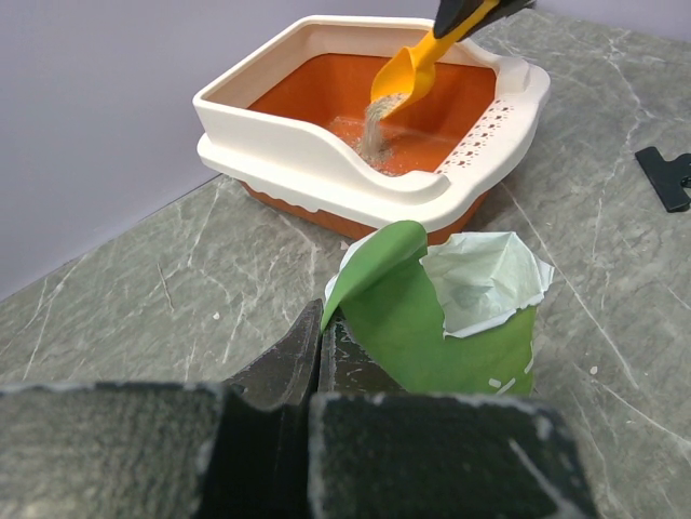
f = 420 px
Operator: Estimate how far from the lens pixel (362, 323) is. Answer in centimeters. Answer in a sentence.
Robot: Pixel (362, 323) has a depth from the camera of 15.0 centimetres.
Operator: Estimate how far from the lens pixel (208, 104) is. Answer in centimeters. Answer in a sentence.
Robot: Pixel (208, 104) has a depth from the camera of 49.7 centimetres.
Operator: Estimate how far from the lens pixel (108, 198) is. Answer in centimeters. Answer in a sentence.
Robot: Pixel (108, 198) has a depth from the camera of 65.5 centimetres.
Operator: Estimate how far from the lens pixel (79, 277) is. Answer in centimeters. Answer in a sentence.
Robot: Pixel (79, 277) has a depth from the camera of 63.0 centimetres.
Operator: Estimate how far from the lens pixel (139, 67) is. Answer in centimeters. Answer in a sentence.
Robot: Pixel (139, 67) has a depth from the camera of 57.4 centimetres.
